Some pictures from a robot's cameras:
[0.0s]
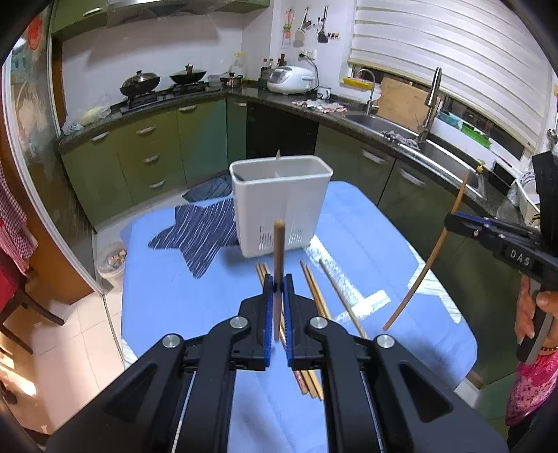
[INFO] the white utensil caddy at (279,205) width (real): 13.8 centimetres
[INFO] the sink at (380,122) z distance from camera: 97.7 centimetres
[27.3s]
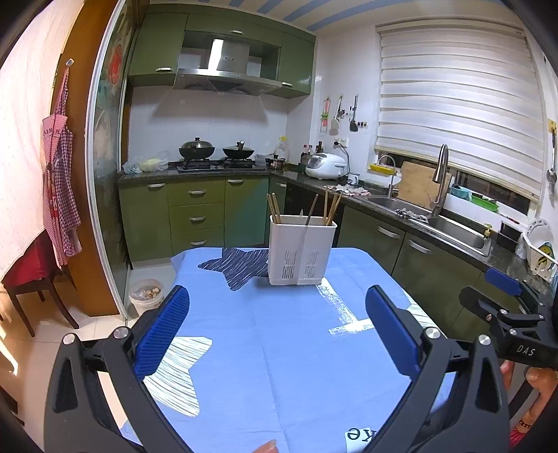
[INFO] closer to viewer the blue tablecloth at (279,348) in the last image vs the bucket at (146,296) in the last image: the blue tablecloth
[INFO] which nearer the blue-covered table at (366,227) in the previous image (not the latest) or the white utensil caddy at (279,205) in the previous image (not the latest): the white utensil caddy
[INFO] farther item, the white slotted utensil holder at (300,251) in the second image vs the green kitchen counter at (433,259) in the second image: the green kitchen counter
